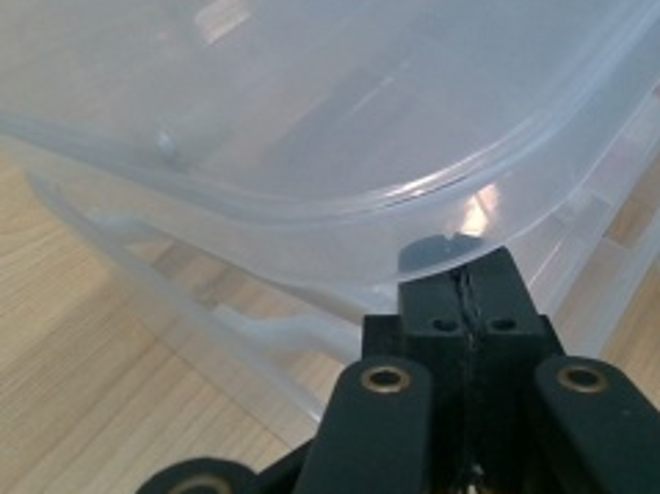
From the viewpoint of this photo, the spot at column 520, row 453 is 8.0 cm away.
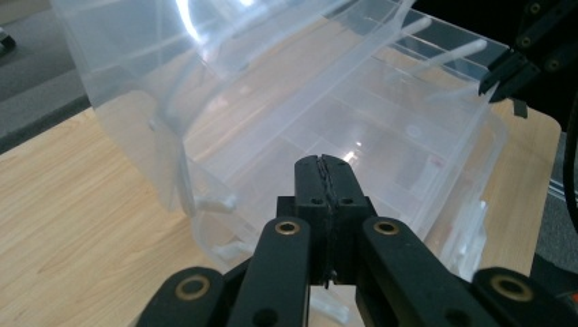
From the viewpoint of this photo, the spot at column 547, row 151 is 44.8 cm away.
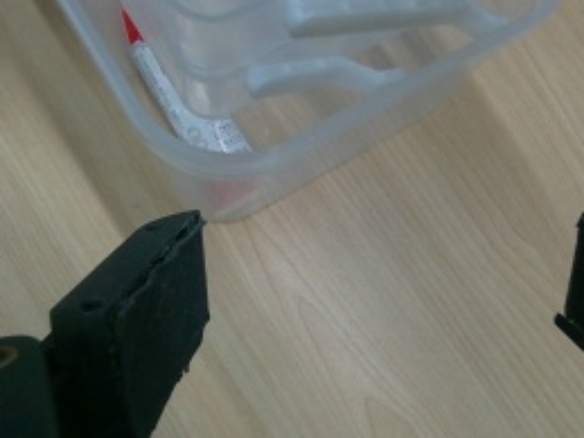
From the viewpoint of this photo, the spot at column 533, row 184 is 28.4 cm away.
